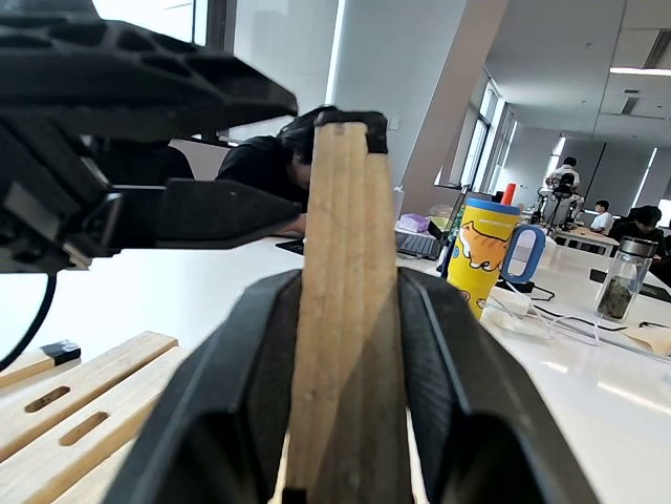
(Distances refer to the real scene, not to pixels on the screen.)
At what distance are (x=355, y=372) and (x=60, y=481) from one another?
0.20 m

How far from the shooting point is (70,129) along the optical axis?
8.1 cm

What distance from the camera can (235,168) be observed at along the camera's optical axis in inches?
36.42

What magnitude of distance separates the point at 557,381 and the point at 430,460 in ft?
1.49

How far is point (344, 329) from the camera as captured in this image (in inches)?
3.28

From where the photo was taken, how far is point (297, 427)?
0.07 m

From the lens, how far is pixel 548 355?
0.49 meters

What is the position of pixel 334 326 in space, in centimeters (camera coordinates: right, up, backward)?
(-0.1, -1.5, -8.4)

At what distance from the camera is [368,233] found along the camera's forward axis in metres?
0.10

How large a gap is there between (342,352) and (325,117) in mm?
90

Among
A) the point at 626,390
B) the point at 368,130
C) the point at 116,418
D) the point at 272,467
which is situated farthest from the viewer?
the point at 626,390

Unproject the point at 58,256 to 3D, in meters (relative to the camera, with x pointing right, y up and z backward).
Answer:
(-0.096, 0.004, -0.108)

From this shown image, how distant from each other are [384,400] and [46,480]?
0.21 metres

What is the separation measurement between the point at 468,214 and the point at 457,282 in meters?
0.12

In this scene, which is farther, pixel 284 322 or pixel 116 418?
pixel 116 418

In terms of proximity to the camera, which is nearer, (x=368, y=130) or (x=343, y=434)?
(x=343, y=434)

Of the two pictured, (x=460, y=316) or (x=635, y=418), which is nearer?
(x=460, y=316)

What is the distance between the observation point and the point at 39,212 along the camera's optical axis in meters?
0.10

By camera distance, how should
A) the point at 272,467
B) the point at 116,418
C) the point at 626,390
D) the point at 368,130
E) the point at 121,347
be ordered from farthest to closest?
the point at 626,390, the point at 121,347, the point at 116,418, the point at 368,130, the point at 272,467

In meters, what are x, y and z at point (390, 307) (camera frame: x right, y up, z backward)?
(0.014, -0.011, -0.086)

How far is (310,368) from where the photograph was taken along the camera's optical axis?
79 mm

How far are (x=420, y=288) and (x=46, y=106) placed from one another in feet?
0.32

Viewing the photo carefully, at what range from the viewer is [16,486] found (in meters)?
0.16
